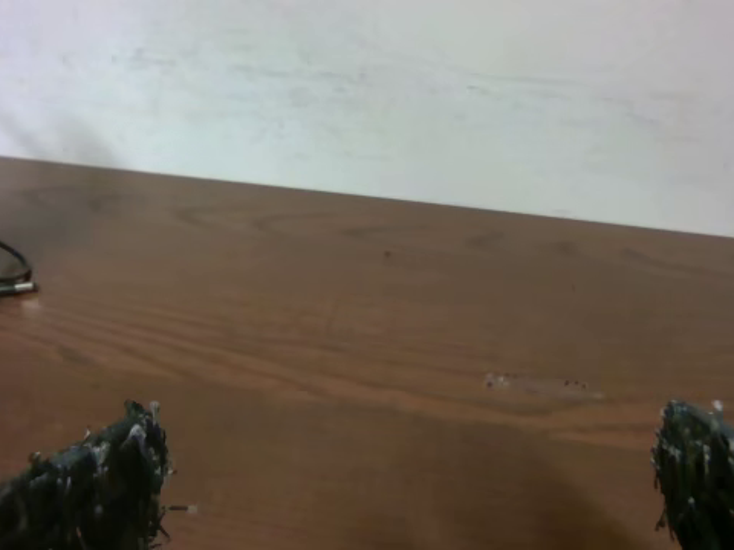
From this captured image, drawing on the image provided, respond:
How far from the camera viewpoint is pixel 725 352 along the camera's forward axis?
0.376 meters

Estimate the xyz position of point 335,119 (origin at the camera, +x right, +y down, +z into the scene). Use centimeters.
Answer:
(-3.5, -17.8, 57.3)

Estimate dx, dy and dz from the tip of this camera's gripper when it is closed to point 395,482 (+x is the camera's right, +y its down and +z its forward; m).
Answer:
(0.010, 0.082, 0.183)

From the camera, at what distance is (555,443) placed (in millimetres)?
300

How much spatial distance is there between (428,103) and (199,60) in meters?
0.266

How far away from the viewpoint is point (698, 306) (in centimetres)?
43.0

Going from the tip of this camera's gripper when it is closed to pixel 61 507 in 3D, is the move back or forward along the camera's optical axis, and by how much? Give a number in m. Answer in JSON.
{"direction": "back", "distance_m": 0.022}

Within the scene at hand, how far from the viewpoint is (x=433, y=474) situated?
11.11 inches

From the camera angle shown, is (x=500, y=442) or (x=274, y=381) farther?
(x=274, y=381)

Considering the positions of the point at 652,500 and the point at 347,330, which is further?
the point at 347,330

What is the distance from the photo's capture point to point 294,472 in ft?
0.925

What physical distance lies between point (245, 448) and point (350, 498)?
71 millimetres

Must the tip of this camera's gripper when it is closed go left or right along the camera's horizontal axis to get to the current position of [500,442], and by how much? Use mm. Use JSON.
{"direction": "right", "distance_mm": 77}

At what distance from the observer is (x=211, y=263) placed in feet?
1.557

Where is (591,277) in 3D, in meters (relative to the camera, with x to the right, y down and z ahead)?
(0.219, 0.002, 0.469)

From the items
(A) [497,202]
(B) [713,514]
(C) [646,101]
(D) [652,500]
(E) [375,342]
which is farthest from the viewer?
(A) [497,202]

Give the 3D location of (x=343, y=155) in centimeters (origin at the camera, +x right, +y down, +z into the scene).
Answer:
(-2.7, -14.3, 59.3)

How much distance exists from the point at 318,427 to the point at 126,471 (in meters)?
0.231

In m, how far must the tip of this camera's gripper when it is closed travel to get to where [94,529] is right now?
0.052

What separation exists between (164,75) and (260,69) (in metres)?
0.121

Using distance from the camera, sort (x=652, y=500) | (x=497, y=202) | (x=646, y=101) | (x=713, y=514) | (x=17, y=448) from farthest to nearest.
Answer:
1. (x=497, y=202)
2. (x=646, y=101)
3. (x=17, y=448)
4. (x=652, y=500)
5. (x=713, y=514)

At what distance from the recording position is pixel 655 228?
0.565m

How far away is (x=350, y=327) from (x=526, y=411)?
147 millimetres

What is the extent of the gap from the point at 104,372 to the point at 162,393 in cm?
4.9

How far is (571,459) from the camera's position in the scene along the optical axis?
290mm

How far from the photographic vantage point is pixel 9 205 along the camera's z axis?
571 mm

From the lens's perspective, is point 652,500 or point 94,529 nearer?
point 94,529
